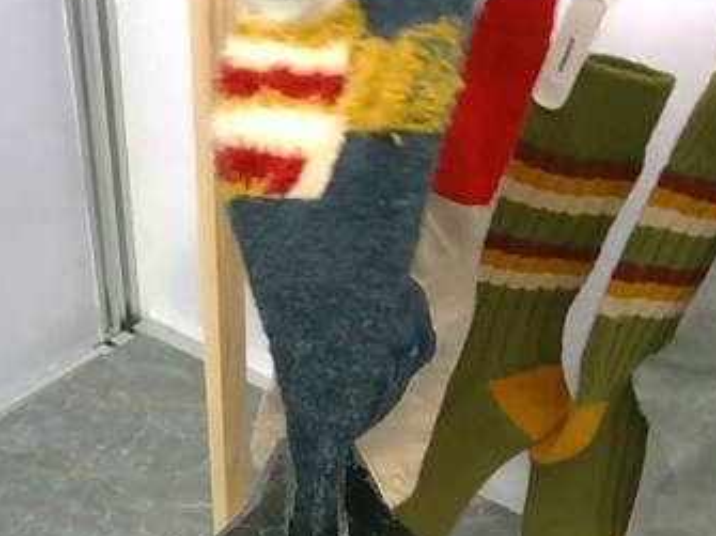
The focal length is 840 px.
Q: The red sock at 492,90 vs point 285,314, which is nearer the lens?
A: point 285,314
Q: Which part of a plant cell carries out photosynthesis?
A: The chloroplast
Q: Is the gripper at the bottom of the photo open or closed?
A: The gripper is closed, pinching dark blue fabric.
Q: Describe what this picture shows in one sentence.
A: Several colorful socks hang beside a wooden post, and a gripper at the bottom holds the end of a dark blue one with yellow, red and white patches.
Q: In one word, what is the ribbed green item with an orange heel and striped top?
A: Sock
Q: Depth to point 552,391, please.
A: 0.424 metres
